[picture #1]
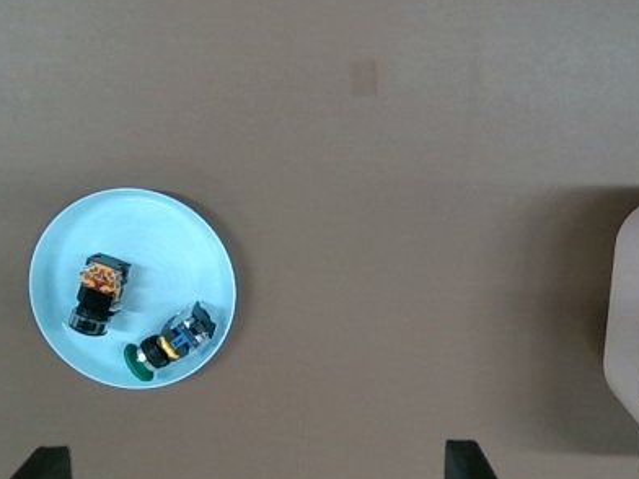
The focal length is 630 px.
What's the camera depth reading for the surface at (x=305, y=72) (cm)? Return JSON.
{"estimate_cm": 53.8}

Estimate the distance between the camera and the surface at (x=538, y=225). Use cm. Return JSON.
{"estimate_cm": 56.7}

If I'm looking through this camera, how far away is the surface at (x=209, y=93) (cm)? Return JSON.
{"estimate_cm": 54.1}

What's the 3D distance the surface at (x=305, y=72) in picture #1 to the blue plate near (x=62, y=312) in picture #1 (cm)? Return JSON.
{"estimate_cm": 31.0}

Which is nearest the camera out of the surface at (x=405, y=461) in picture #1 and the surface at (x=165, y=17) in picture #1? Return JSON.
{"estimate": "surface at (x=165, y=17) in picture #1"}

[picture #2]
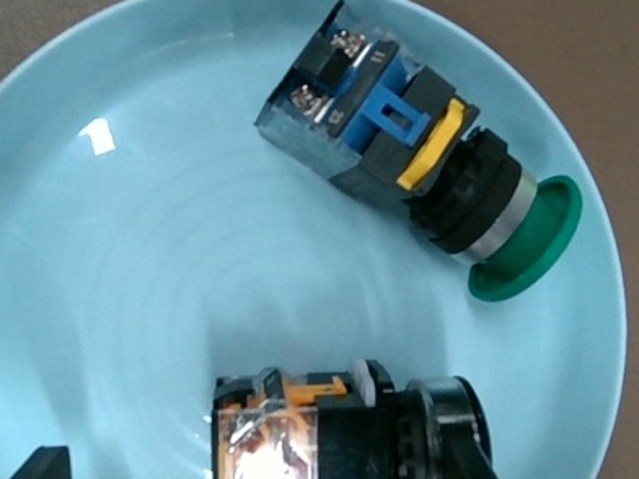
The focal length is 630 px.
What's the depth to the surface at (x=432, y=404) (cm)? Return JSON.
{"estimate_cm": 15.5}

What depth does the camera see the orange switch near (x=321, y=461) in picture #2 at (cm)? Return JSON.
{"estimate_cm": 14.9}

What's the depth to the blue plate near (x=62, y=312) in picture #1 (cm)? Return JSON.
{"estimate_cm": 57.7}

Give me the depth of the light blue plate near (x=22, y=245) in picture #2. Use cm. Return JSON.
{"estimate_cm": 16.1}

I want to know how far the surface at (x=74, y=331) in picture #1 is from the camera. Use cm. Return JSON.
{"estimate_cm": 58.1}

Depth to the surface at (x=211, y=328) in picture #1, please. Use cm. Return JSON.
{"estimate_cm": 56.5}

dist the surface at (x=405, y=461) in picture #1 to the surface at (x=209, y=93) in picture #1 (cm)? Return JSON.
{"estimate_cm": 38.9}

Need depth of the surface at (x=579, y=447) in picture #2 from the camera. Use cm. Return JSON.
{"estimate_cm": 17.8}

